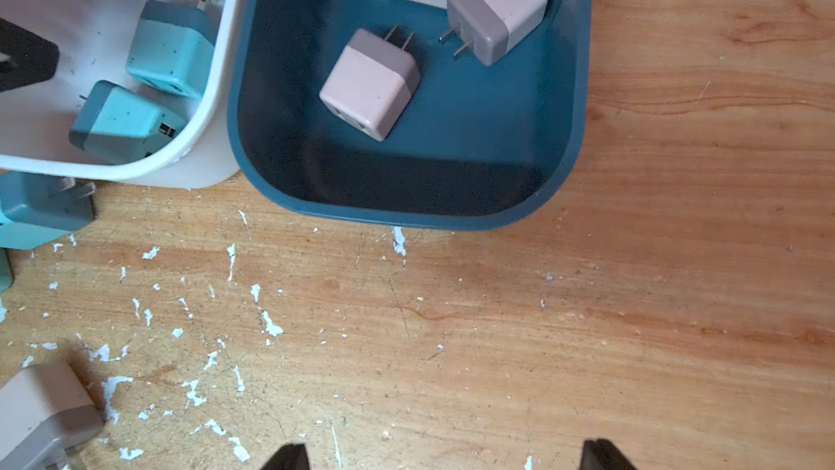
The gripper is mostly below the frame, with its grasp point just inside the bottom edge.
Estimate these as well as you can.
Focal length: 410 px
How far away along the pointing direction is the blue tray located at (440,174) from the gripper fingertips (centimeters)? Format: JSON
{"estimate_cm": 17.1}
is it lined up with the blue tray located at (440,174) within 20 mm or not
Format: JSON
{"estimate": true}
